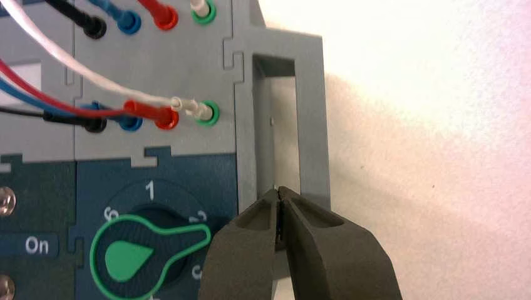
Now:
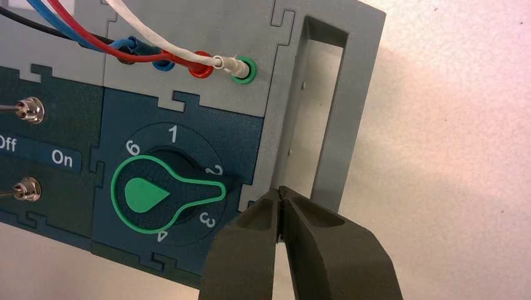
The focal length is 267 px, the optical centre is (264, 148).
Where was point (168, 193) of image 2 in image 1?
moved
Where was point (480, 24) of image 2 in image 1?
[391, 186]
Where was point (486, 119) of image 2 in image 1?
[404, 271]
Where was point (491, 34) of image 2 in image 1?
[400, 195]
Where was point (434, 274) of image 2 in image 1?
out of view
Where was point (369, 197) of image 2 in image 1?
out of view
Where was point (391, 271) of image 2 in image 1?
on the gripper
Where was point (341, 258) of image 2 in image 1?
on the gripper
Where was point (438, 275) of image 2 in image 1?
out of view
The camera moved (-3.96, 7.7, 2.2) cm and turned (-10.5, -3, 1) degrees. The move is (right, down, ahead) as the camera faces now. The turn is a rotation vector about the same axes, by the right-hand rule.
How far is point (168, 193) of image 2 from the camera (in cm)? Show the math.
Same point in image 1: it moved, so can't triangulate
Depth: about 13.7 cm
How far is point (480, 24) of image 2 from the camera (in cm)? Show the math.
Same point in image 1: (391, 186)
Lens distortion: small
Corrected for the turn = (391, 186) rotated by (10.5, 3, -1) degrees = (408, 135)
Parallax in y = 135 - 24 = 111 px
Pixels from centre = 135 - 148 = -13 px
Depth = (focal length * move down - pixels from centre * move ahead) / parallax = (267 * 7.7 - (-13) * 2.2) / 111 = (2055.9 - (-28.6)) / 111 = 2084.5 / 111 = 18.8 cm
